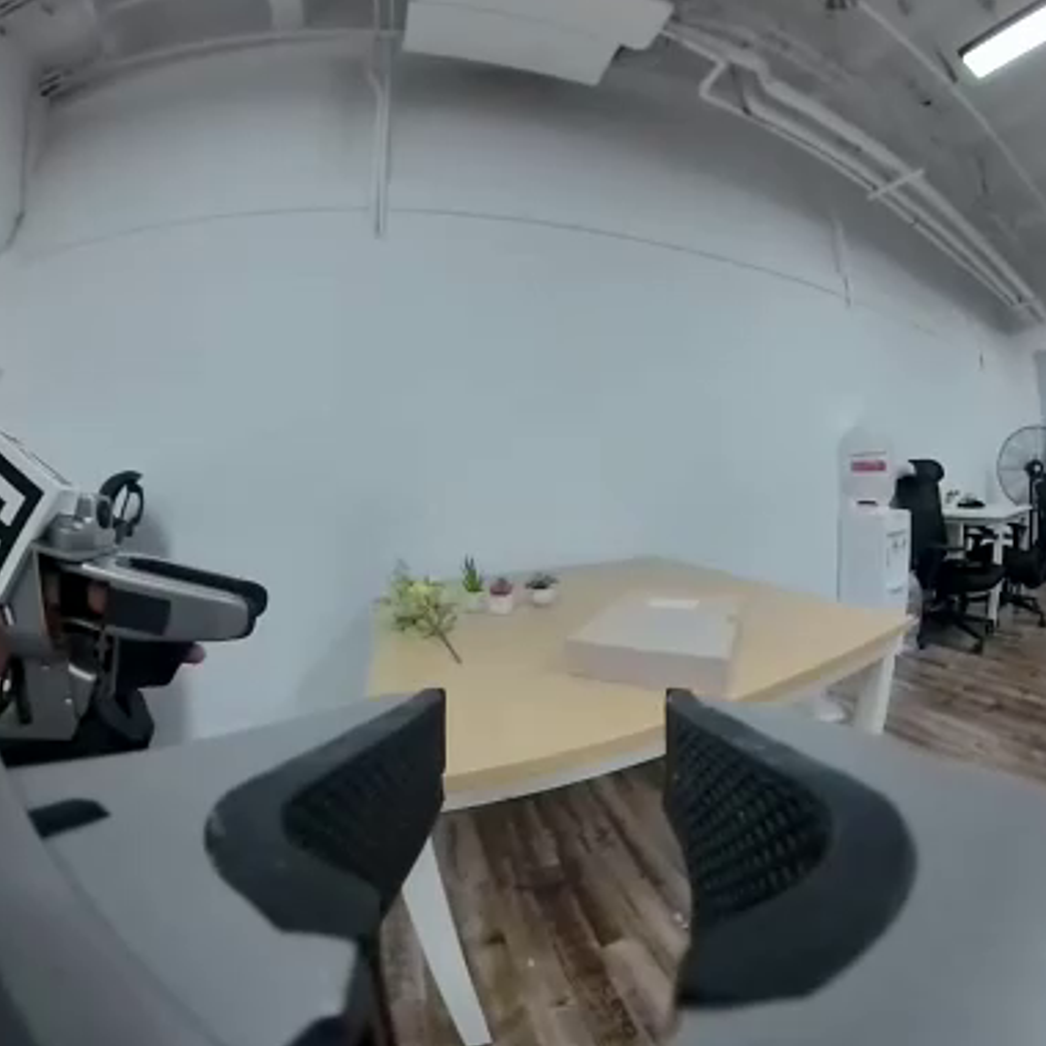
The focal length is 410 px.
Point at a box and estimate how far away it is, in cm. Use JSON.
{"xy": [645, 639], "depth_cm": 57.5}
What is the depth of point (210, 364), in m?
1.126
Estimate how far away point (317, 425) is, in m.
1.243
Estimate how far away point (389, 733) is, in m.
0.077
